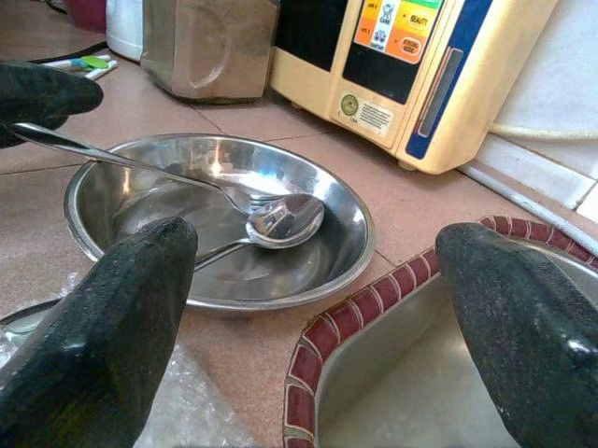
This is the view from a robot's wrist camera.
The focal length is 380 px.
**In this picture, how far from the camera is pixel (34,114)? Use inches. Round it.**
7 in

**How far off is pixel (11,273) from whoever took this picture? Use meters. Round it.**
0.17 m

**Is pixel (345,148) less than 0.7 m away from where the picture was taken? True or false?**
true

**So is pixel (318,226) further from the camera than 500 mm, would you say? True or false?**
false

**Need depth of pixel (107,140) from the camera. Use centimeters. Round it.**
29 cm

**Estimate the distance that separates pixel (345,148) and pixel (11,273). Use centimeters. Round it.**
29 cm

